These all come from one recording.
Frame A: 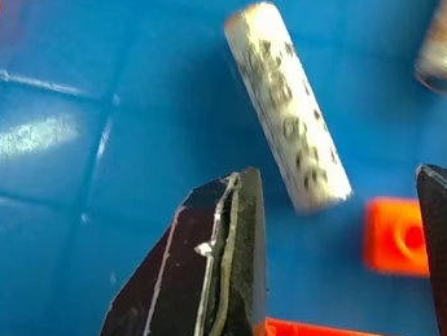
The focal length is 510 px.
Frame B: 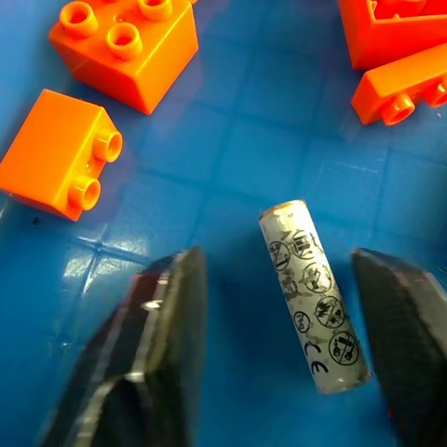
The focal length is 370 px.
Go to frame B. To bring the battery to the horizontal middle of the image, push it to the left.
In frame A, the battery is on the right.
